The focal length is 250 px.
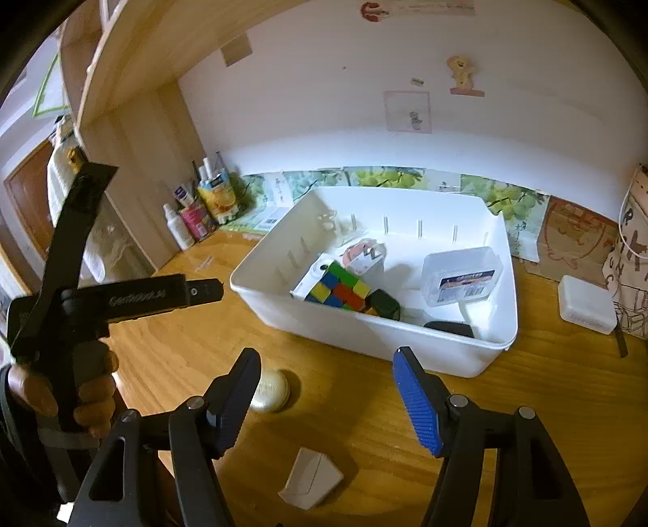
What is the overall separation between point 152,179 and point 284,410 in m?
0.588

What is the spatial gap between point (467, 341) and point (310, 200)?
0.333 metres

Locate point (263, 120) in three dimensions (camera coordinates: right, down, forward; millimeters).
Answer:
(-133, -340, 417)

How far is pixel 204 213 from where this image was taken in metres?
0.556

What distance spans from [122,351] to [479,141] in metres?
0.725

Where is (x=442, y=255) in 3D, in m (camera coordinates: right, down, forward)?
(0.120, -0.032, 0.242)

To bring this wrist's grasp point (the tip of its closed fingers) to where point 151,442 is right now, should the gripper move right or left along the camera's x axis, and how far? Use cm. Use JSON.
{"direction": "left", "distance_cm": 5.9}

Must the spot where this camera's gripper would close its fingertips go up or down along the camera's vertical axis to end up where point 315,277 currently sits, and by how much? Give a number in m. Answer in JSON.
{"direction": "up", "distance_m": 0.049}

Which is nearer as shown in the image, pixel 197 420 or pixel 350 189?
pixel 197 420

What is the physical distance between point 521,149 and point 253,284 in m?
0.427

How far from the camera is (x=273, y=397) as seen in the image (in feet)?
0.787

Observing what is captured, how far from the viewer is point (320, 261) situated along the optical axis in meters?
0.361

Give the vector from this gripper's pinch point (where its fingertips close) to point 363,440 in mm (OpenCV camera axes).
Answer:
(32, 110, 76)

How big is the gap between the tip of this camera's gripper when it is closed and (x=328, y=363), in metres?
0.154

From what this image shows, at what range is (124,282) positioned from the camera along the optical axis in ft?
0.320

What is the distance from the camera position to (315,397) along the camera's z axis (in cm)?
24.8

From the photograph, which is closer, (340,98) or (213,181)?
(340,98)

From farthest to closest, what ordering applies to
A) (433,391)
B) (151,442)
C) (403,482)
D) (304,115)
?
(304,115)
(403,482)
(433,391)
(151,442)

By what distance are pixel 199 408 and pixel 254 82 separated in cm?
53.5

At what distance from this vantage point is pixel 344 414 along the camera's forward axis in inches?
8.98

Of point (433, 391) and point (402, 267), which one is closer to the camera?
point (433, 391)

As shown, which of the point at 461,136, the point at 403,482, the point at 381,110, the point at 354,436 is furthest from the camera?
the point at 381,110

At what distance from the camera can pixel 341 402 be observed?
0.238m

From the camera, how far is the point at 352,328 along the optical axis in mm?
229

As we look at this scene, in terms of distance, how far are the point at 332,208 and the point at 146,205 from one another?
0.453 metres

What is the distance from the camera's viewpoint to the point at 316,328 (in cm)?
26.5

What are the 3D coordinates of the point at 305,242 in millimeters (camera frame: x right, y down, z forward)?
(-38, -72, 407)
